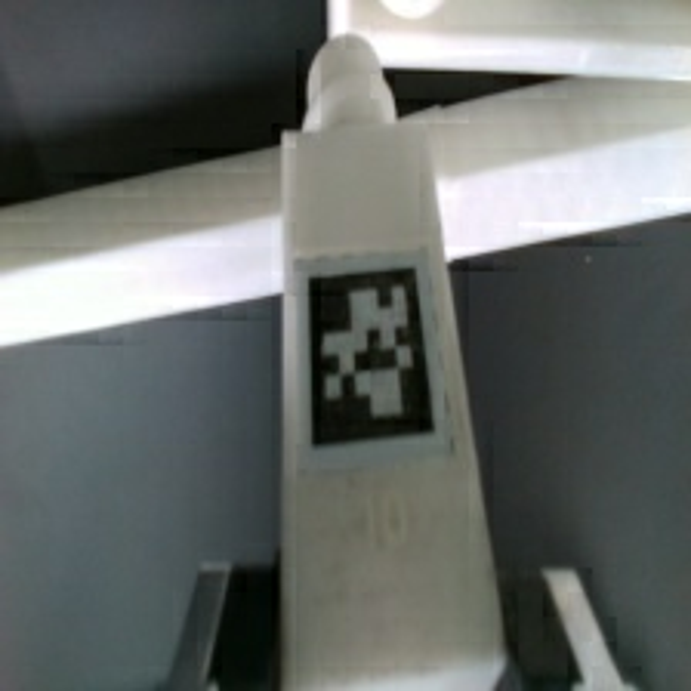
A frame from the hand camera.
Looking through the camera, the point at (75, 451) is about 0.27 m away.
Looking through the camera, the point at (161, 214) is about 0.19 m away.
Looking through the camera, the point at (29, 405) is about 0.26 m away.
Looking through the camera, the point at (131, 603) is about 0.33 m away.
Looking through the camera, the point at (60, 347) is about 0.24 m away.
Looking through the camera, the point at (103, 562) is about 0.31 m away.
